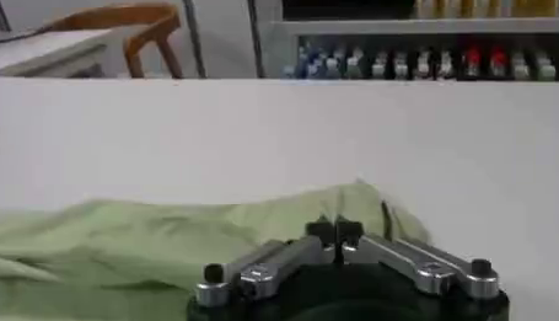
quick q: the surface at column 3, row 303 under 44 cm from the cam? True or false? True.
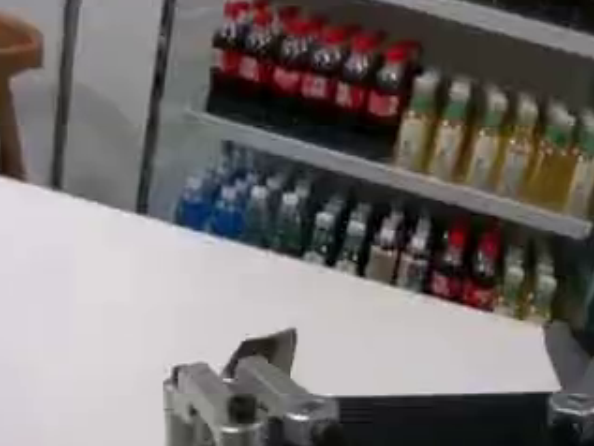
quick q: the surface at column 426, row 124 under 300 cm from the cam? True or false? True.
